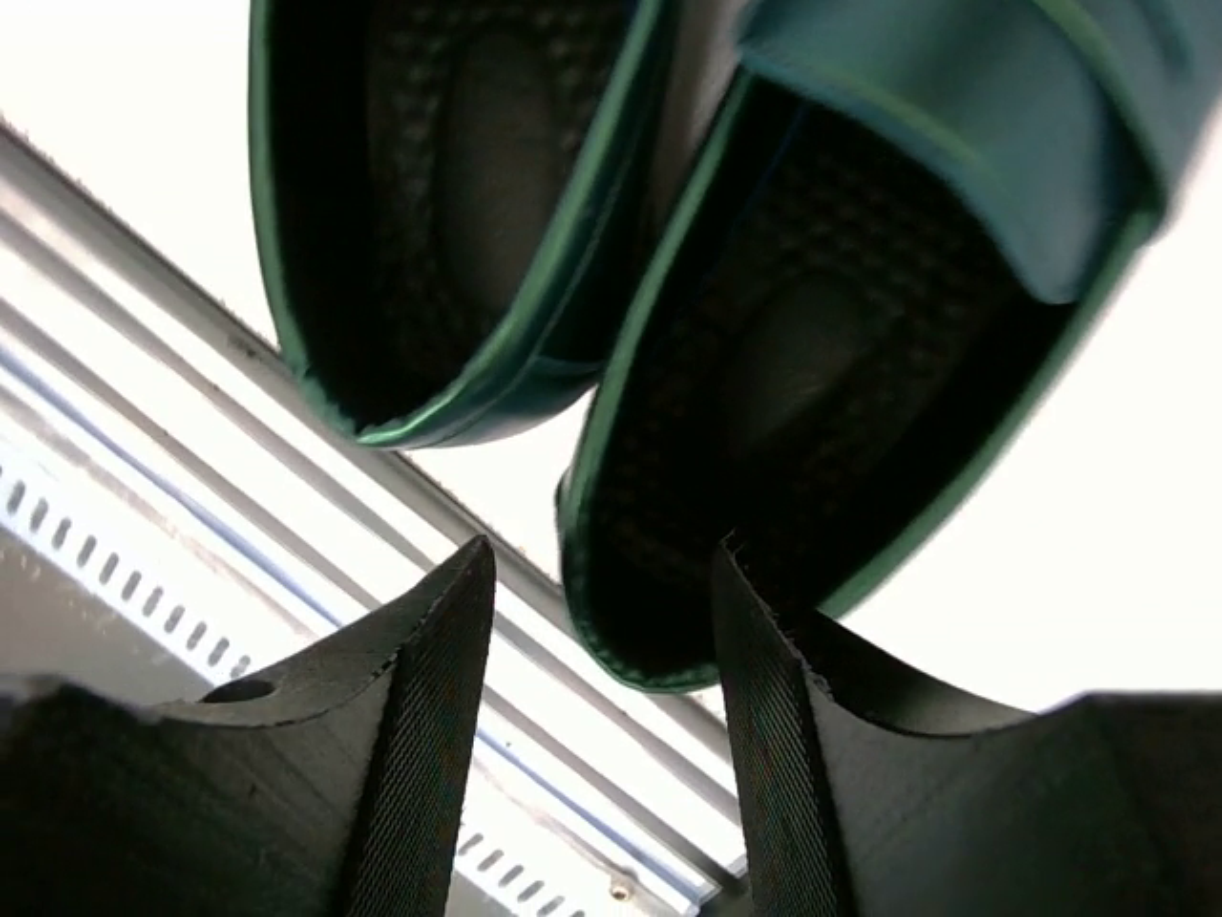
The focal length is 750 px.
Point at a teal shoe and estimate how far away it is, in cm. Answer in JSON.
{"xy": [923, 333], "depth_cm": 18.5}
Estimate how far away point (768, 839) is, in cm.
8.9
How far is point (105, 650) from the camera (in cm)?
32.3
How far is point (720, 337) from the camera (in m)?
0.195
